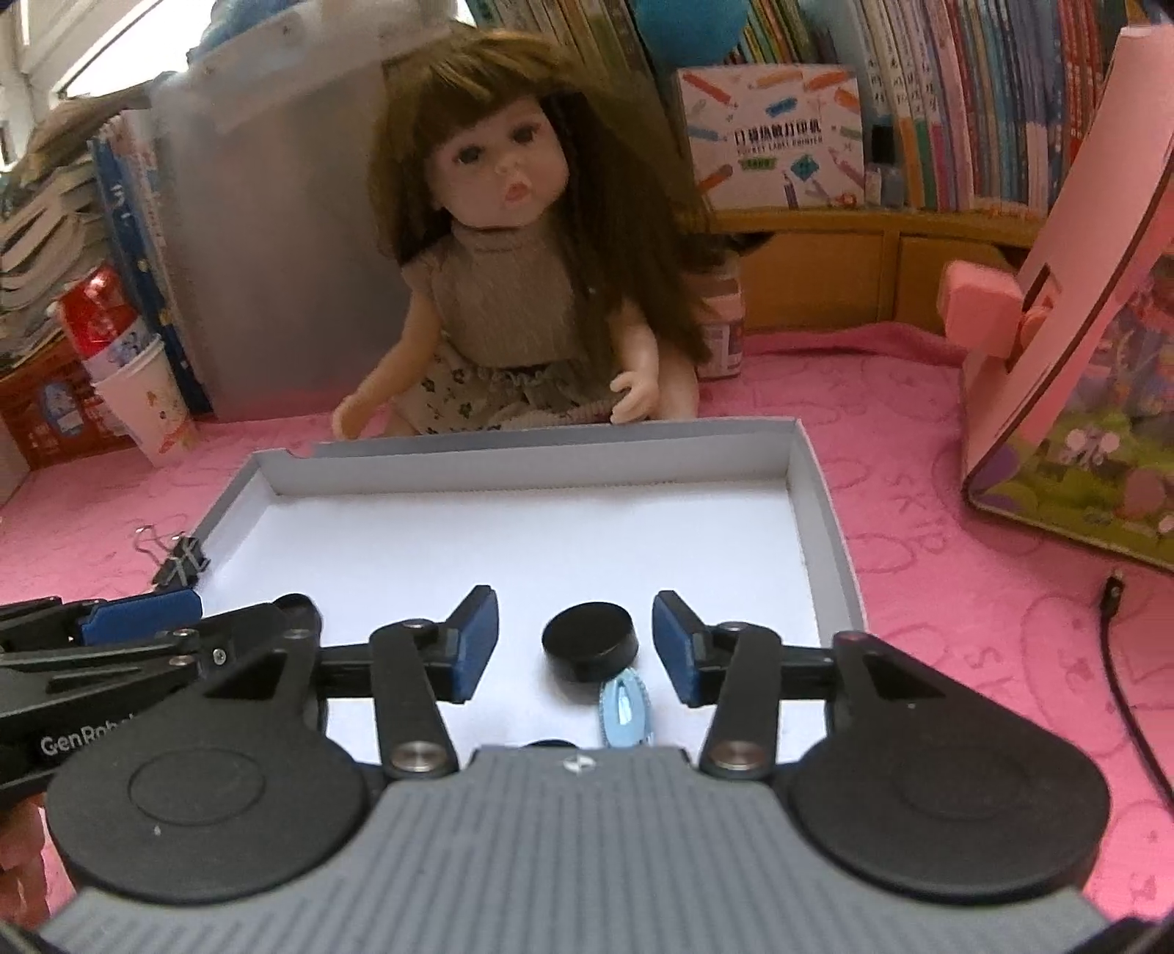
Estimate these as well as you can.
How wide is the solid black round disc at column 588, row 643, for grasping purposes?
Around 0.034 m
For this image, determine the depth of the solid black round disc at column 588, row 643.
Around 0.183 m
